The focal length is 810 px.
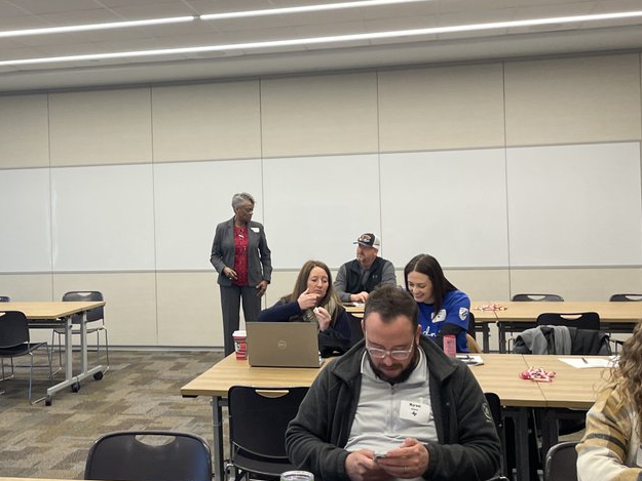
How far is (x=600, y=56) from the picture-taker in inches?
375

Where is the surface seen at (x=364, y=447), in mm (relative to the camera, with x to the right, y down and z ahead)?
(134, 680, 2708)

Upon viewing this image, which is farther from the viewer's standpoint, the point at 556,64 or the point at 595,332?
the point at 556,64

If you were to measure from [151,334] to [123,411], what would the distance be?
3446 millimetres

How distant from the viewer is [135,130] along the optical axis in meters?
10.0

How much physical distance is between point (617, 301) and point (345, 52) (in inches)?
145

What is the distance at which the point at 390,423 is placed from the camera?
9.07 feet

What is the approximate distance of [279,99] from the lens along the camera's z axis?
9813 millimetres

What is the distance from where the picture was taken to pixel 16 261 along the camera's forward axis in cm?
1019

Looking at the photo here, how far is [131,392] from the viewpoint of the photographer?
749 cm

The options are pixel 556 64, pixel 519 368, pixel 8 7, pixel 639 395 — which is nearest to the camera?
pixel 639 395

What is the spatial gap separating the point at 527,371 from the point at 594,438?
72.7 inches

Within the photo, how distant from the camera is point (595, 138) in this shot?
31.2 ft

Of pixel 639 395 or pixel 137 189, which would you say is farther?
pixel 137 189

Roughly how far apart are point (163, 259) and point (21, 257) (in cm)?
196

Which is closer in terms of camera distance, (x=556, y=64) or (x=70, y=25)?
(x=70, y=25)

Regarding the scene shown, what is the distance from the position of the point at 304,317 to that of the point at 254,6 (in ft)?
10.9

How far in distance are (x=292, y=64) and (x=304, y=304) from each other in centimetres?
524

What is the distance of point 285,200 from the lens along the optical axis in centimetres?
985

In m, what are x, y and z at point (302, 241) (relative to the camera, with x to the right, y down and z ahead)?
(-0.24, 0.01, 9.85)

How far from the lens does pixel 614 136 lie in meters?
9.50

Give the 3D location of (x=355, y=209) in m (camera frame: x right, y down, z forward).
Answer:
(0.39, -0.37, 9.77)

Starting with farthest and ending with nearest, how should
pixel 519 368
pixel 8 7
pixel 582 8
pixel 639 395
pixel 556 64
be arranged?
pixel 556 64 → pixel 582 8 → pixel 8 7 → pixel 519 368 → pixel 639 395
